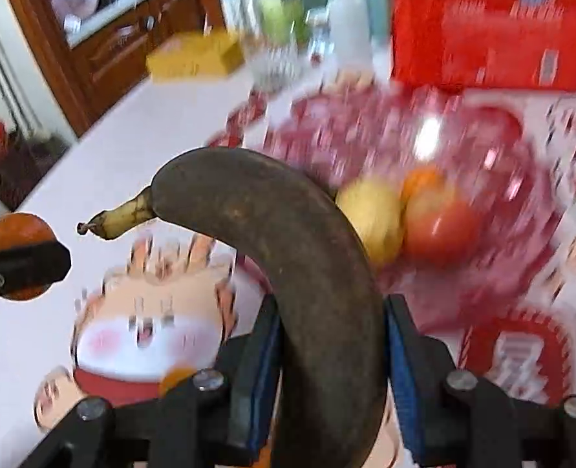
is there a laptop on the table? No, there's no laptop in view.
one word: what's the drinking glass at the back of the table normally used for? Drinking
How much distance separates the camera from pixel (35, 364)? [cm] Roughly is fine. 35 cm
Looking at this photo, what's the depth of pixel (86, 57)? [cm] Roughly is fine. 125 cm
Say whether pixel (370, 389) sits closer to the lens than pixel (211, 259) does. Yep
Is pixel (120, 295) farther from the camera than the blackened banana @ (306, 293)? Yep
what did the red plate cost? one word Unknown
